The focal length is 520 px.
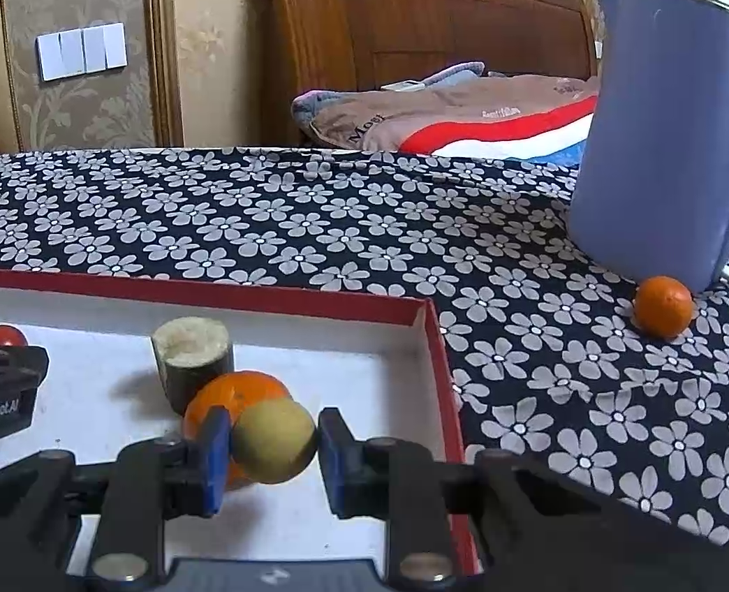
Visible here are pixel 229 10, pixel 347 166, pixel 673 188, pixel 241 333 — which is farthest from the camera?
pixel 229 10

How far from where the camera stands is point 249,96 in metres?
1.149

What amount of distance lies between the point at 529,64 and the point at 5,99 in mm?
1694

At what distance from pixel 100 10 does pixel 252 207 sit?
0.715m

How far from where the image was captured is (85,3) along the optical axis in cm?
75.8

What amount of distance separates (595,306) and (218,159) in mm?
389

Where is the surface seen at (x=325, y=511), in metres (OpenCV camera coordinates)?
(-0.013, 0.083, 0.189)

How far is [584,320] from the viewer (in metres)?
0.319

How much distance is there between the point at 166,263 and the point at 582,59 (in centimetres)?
232.0

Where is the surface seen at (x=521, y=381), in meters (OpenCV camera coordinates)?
(0.083, 0.044, 0.262)

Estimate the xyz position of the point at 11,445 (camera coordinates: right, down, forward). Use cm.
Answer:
(-15.5, 6.9, 18.7)

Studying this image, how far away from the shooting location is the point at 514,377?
26.7cm

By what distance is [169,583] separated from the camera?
5.3 centimetres

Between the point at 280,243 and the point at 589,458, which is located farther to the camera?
the point at 280,243

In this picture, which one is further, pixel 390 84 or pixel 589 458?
pixel 390 84

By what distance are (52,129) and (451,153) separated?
0.755m

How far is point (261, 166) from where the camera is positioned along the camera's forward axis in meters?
0.483

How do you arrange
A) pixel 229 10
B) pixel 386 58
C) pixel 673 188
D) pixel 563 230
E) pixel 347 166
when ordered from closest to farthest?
pixel 673 188, pixel 563 230, pixel 347 166, pixel 229 10, pixel 386 58

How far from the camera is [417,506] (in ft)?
0.249

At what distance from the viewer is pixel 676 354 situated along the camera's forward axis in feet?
0.961

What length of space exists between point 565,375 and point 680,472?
0.085 metres

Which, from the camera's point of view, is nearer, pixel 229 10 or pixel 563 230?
pixel 563 230

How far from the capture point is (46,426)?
0.658 feet
